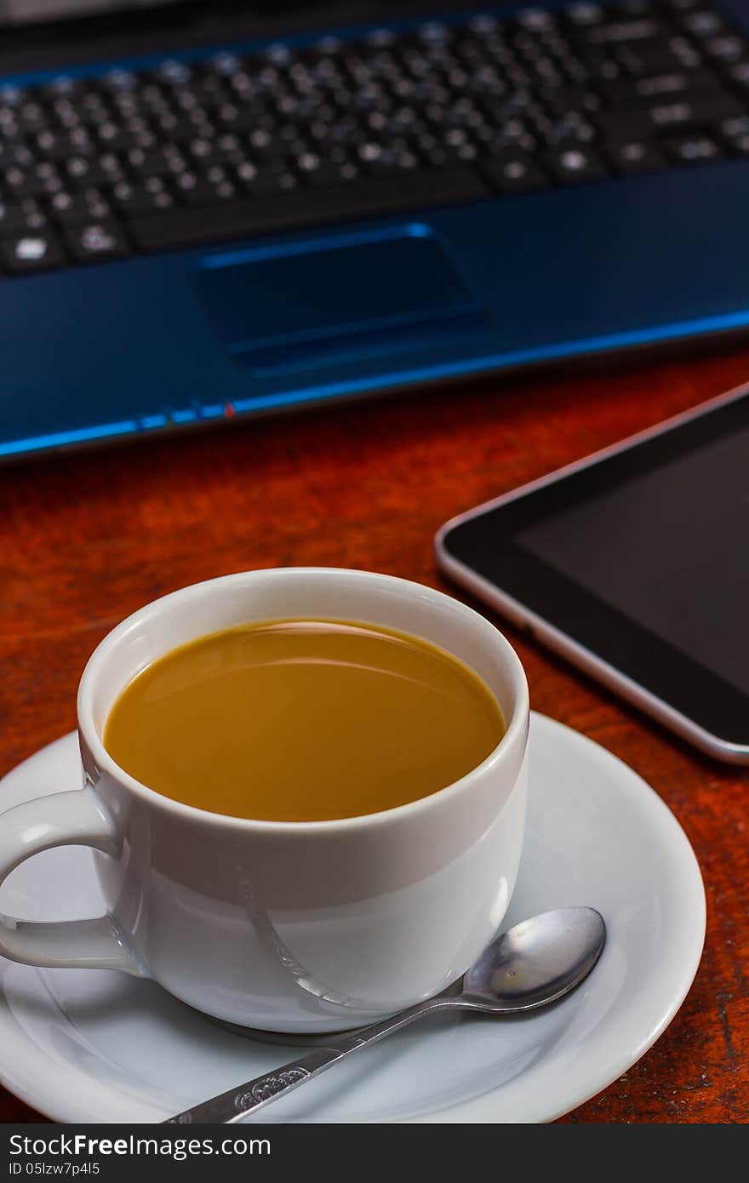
<question>Check the length of the black keyboard key near (309, 208).
A: 11 cm
B: 3 cm
C: 6 cm
D: 22 cm</question>
<answer>A</answer>
<question>Which is farther from the spot the photo was taken from, the black keyboard key near (309, 208) or the spoon handle near (299, 1071)?
A: the spoon handle
B: the black keyboard key</question>
<answer>B</answer>
